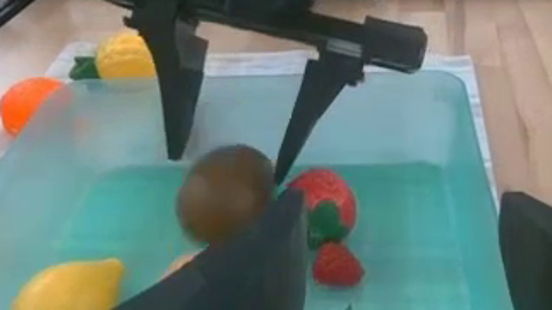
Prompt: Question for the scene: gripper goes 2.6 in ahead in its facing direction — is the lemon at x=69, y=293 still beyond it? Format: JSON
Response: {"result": true}

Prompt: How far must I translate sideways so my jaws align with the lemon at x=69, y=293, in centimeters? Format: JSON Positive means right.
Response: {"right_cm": -13.7}

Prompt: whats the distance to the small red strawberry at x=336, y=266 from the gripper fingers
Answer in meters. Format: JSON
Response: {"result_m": 0.188}

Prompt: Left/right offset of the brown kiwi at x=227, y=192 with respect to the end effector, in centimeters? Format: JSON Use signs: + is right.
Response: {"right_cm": -7.4}

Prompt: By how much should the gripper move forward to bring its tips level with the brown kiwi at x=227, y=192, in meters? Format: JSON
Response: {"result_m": 0.176}

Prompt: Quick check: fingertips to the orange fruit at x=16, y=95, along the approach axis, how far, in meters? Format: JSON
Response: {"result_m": 0.290}

